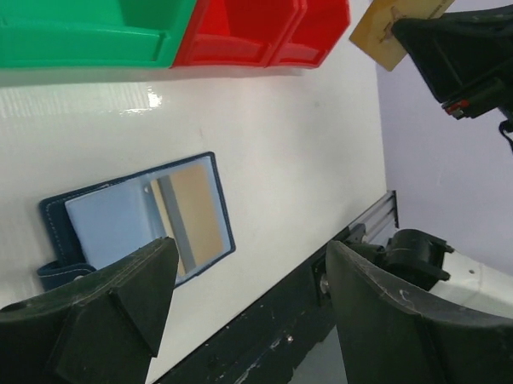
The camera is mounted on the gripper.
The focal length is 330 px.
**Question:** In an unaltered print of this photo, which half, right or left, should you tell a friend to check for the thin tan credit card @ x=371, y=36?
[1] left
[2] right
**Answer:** 2

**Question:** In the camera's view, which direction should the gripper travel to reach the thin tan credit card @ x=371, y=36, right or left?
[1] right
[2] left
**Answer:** 1

